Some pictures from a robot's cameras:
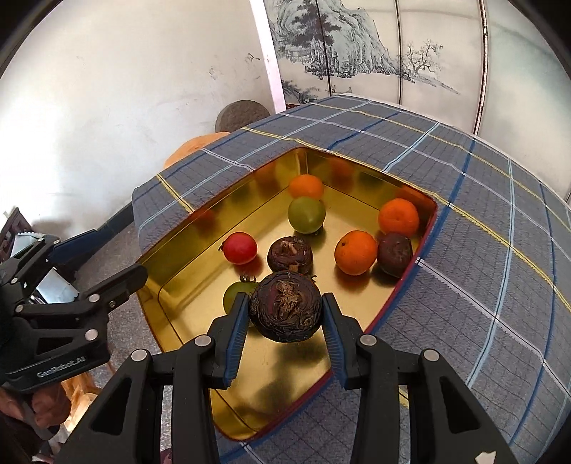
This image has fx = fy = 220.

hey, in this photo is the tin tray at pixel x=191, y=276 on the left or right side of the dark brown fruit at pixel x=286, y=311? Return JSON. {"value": "left"}
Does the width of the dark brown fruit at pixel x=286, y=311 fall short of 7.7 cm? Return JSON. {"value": true}
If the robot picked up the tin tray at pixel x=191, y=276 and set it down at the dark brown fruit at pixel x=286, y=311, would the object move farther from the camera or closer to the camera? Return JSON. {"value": "closer"}
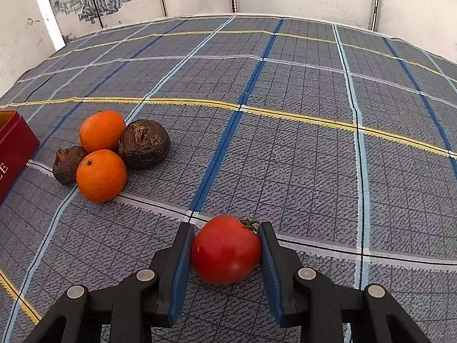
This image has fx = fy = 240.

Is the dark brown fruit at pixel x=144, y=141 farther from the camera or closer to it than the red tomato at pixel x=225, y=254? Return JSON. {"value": "farther"}
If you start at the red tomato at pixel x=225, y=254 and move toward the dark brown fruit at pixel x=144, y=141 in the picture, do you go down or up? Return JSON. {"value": "up"}
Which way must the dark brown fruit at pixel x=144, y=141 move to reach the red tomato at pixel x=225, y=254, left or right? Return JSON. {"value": "right"}
